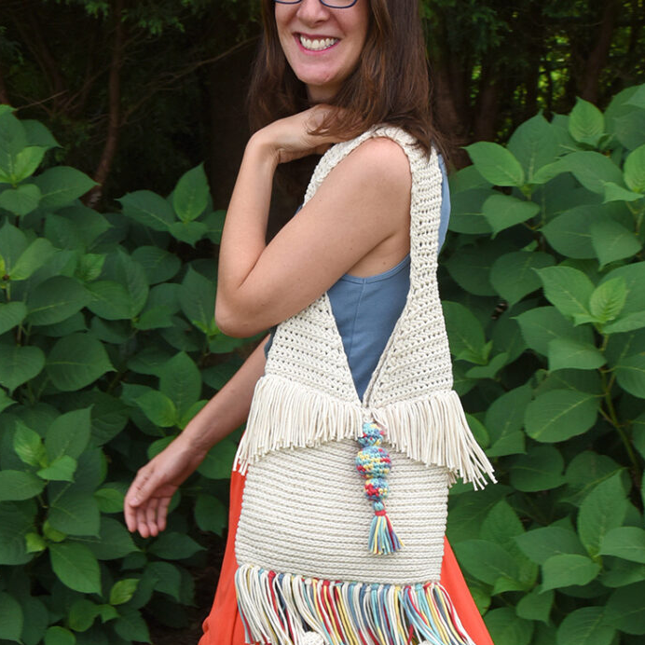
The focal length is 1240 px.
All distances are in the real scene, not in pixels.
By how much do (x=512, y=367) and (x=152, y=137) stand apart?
236cm

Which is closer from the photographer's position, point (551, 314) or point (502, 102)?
point (551, 314)

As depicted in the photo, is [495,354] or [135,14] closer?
[495,354]

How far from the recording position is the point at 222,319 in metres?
2.06

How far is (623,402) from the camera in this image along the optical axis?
3338mm

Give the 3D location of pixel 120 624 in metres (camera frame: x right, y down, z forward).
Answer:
(-0.64, 0.96, 3.94)

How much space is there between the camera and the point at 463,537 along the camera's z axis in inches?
133

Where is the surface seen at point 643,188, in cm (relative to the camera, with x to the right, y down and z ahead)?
(86, -36, 328)

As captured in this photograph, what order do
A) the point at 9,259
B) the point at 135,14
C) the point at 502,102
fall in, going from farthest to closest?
1. the point at 502,102
2. the point at 135,14
3. the point at 9,259

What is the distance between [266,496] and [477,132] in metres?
3.47

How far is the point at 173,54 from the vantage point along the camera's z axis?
206 inches

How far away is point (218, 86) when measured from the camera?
519cm

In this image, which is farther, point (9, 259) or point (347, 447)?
point (9, 259)

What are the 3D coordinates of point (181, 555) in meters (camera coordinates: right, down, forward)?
(-0.46, 0.76, 4.05)

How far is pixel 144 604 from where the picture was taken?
4092mm

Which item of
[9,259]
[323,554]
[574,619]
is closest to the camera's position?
[323,554]

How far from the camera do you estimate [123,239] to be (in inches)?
173

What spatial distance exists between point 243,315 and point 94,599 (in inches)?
87.0

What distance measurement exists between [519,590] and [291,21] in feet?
5.73

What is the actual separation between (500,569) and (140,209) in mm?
1830

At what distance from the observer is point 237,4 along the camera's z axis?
15.6ft

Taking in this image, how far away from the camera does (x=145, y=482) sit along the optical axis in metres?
2.33

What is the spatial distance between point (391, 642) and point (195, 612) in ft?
9.09
